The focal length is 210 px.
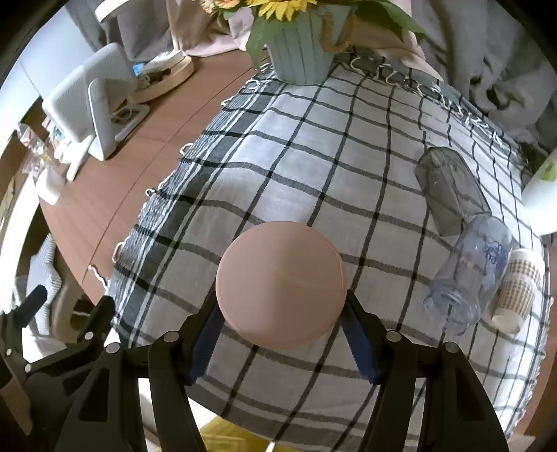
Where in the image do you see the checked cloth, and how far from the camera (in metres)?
(313, 145), 0.242 metres

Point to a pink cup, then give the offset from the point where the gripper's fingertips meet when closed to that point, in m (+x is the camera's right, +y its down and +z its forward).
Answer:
[281,283], offset (-0.001, -0.018, -0.041)

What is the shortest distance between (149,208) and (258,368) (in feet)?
0.71

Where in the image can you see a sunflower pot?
(299,51)

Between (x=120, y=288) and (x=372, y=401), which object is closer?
(x=372, y=401)

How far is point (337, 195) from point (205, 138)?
19.4 cm

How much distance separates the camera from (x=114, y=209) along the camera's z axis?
0.771ft

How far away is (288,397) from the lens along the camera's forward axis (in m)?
0.15

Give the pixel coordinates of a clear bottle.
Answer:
[470, 274]

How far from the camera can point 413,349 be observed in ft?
0.20

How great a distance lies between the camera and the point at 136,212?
0.23 metres

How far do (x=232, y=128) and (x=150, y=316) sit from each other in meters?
0.25

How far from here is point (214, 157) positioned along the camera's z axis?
24.3cm

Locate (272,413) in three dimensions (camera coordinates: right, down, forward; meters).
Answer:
(-0.008, 0.160, 0.149)

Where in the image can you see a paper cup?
(516, 288)

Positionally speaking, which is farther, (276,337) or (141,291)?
(141,291)

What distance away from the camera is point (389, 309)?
0.582 ft

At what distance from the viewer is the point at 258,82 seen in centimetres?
30.2

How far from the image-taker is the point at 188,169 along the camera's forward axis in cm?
23.8

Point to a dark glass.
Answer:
(449, 191)

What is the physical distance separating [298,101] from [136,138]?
0.28 metres

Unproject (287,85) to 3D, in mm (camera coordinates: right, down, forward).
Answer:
(11, -259, 295)

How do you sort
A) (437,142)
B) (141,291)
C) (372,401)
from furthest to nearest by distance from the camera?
(437,142), (141,291), (372,401)
